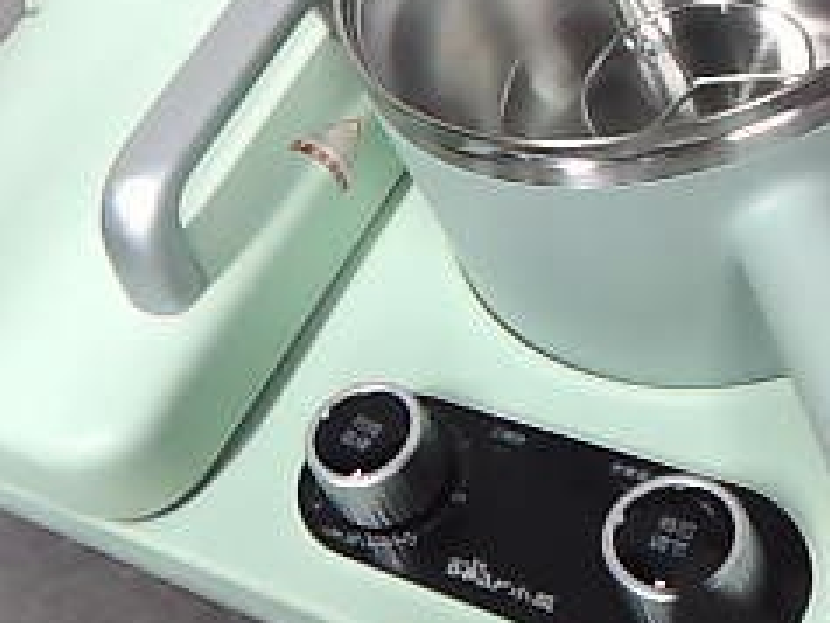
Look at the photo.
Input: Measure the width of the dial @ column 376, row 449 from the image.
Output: 3.3 cm
